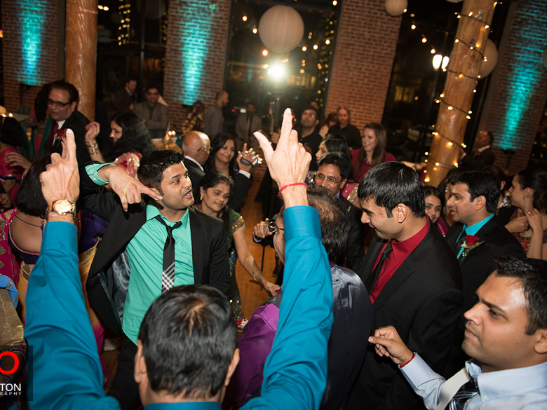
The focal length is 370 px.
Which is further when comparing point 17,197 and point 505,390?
point 17,197

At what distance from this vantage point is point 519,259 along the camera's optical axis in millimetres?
1178

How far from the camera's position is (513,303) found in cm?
110

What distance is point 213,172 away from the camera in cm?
272

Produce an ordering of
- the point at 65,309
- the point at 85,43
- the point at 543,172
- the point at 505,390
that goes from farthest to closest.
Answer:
the point at 85,43, the point at 543,172, the point at 505,390, the point at 65,309

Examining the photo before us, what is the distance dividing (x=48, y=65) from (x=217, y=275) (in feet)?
25.5

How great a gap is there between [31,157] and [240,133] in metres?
4.01

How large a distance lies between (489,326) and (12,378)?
2.07m

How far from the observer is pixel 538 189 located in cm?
295

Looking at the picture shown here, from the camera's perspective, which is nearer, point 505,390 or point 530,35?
point 505,390

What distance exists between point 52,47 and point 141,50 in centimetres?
174

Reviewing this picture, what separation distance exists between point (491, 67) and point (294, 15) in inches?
138

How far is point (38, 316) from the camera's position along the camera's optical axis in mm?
774

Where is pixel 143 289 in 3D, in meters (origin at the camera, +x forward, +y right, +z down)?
(1.98, -0.70, 0.45)

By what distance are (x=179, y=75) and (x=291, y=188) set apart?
774cm

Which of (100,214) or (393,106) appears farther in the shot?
(393,106)

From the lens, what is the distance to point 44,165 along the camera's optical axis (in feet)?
6.74

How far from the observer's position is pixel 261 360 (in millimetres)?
1176

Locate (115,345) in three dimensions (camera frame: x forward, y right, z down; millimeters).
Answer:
(2929, -1266, 1122)

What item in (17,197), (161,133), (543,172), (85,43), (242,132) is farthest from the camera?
(242,132)

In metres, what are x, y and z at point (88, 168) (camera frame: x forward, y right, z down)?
(1.87, -0.95, -0.19)

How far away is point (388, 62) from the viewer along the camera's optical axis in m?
7.95

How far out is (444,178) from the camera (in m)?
4.44
